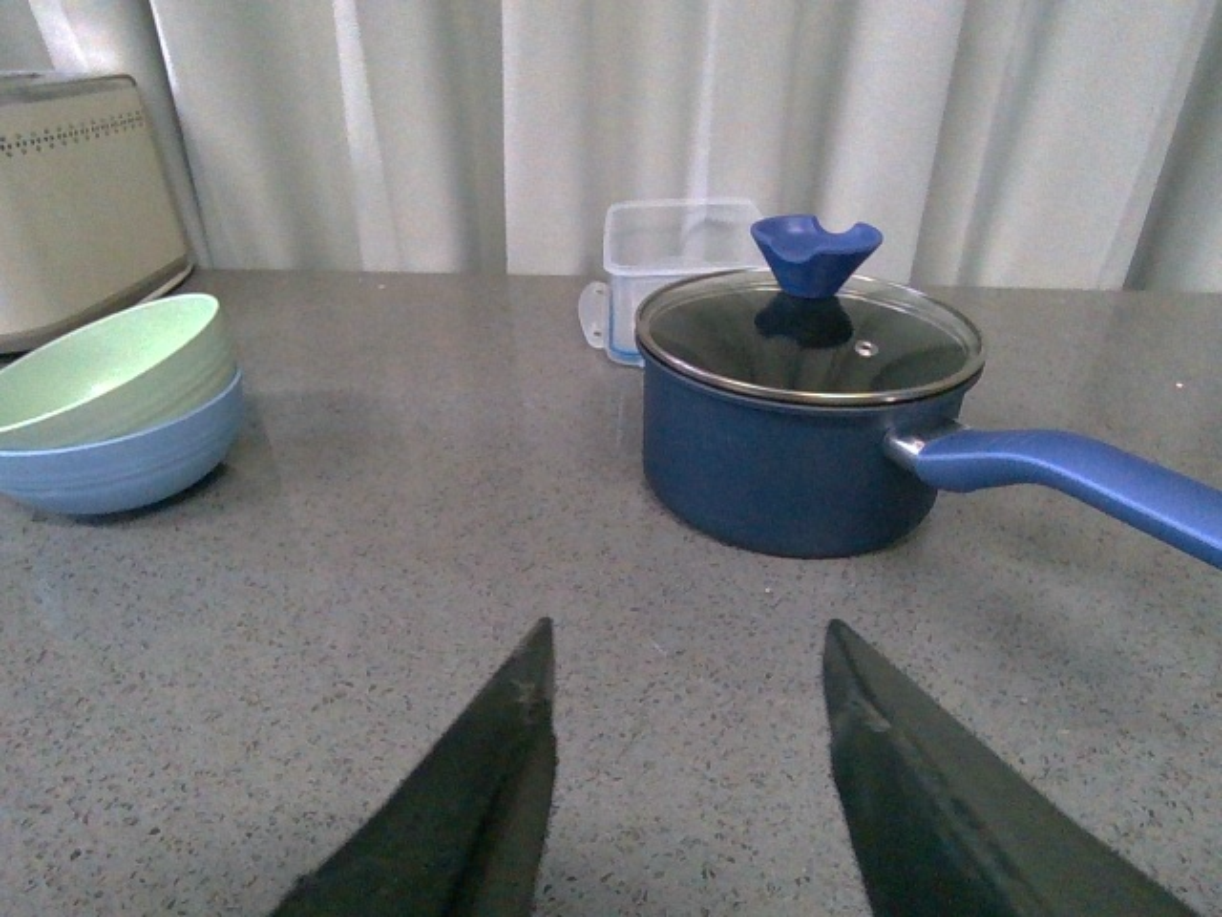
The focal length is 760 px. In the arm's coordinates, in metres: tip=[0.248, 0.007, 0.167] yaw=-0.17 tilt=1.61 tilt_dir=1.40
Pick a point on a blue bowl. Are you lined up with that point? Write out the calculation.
Blue bowl: at (138, 469)
Spot straight below the gripper: below the image
Gap right in the image ≈ -0.236 m
Gap up in the image ≈ 0.239 m
Image right, in the arm's axes = (cos(yaw), sin(yaw)) = (cos(-0.17), sin(-0.17)) = (0.986, -0.169)
Image up, in the arm's axes = (-sin(yaw), cos(yaw)) = (0.169, 0.986)
Move = gap right · image right + gap up · image up = -0.236 · (0.986, -0.169) + 0.239 · (0.169, 0.986) = (-0.192, 0.276) m
Target = tip + move = (0.248, 0.007) + (-0.192, 0.276) = (0.056, 0.283) m
Distance to move = √((-0.192)² + 0.276²) = 0.336 m
Lined up (within 0.02 m)? 0.336 ≥ 0.02, so no
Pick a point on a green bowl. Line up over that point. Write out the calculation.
Green bowl: at (107, 396)
Spot straight below the gripper: below the image
Gap right in the image ≈ -0.231 m
Gap up in the image ≈ 0.229 m
Image right, in the arm's axes = (cos(yaw), sin(yaw)) = (cos(-0.17), sin(-0.17)) = (0.986, -0.169)
Image up, in the arm's axes = (-sin(yaw), cos(yaw)) = (0.169, 0.986)
Move = gap right · image right + gap up · image up = -0.231 · (0.986, -0.169) + 0.229 · (0.169, 0.986) = (-0.189, 0.265) m
Target = tip + move = (0.248, 0.007) + (-0.189, 0.265) = (0.059, 0.272) m
Distance to move = √((-0.189)² + 0.265²) = 0.325 m
Lined up already (within 0.02 m)? 0.325 ≥ 0.02, so no
